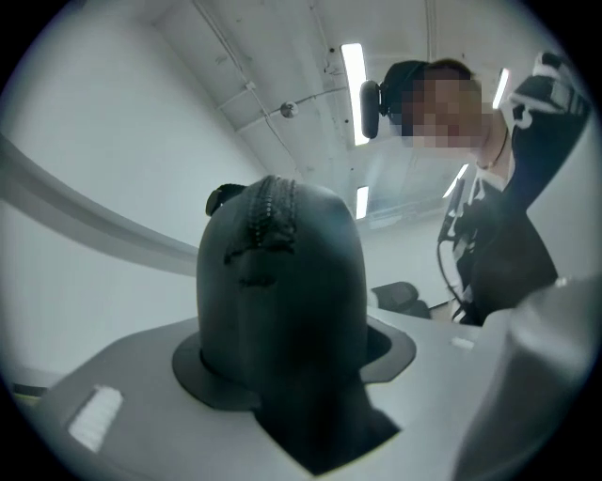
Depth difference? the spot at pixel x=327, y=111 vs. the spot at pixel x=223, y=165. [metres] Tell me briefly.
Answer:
Something like 0.26 metres.
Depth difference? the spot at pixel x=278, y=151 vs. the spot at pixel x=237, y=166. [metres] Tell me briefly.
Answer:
Something like 0.48 metres.
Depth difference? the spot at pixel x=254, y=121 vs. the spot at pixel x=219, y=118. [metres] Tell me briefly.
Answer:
Something like 0.24 metres.
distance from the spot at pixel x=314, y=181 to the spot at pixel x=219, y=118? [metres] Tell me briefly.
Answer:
Estimated: 1.79 metres.
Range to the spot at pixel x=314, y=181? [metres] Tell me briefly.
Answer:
2.49 metres or so.
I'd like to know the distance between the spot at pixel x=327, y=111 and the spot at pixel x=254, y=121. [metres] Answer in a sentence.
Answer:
I'd say 0.90 metres.
